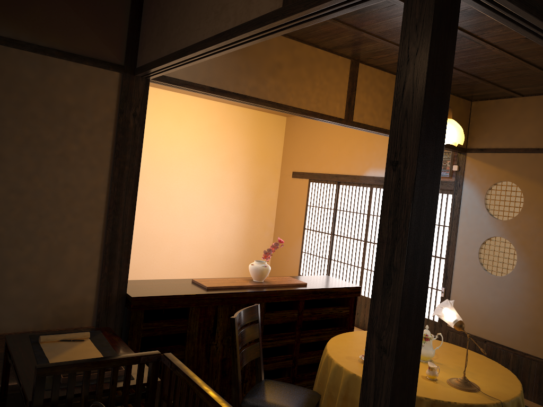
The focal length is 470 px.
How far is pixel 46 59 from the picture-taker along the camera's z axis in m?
2.84

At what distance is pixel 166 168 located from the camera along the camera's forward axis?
7.06m

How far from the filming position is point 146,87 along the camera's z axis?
126 inches

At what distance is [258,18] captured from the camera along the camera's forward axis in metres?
1.93

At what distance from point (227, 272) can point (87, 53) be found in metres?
5.34

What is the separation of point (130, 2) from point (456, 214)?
163 inches

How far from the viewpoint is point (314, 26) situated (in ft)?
11.6

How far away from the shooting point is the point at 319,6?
1.62m

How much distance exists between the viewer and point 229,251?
780 centimetres

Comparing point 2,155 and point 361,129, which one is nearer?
point 2,155

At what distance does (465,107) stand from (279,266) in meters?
4.10

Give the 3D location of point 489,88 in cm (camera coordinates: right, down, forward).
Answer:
(221, -103, 477)

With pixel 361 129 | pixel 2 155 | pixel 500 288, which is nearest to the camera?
pixel 2 155

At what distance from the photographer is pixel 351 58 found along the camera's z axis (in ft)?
14.0

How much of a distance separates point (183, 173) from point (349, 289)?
148 inches

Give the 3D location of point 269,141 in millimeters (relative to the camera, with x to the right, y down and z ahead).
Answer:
(-32, -841, 8113)

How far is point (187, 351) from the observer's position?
11.2 ft

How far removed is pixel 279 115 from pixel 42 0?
220 inches

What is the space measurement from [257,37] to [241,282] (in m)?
2.33

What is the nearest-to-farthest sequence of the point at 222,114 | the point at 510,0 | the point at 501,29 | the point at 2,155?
the point at 510,0 < the point at 2,155 < the point at 501,29 < the point at 222,114

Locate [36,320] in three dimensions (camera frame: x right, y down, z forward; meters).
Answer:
(-1.46, 0.81, 2.91)

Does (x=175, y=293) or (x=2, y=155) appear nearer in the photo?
(x=2, y=155)
